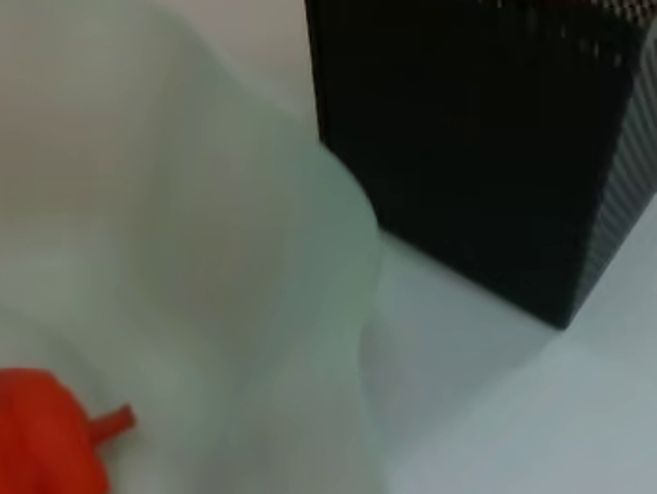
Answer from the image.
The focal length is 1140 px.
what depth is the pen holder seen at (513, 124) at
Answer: 223 mm
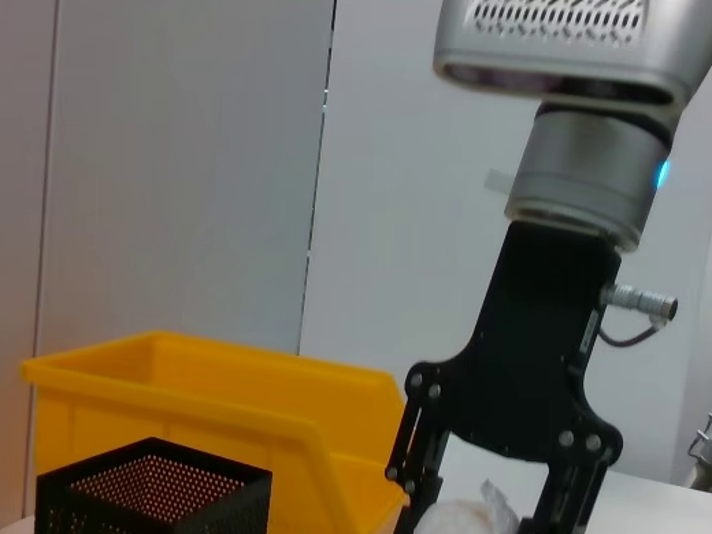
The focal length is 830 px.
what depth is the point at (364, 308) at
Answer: 899 mm
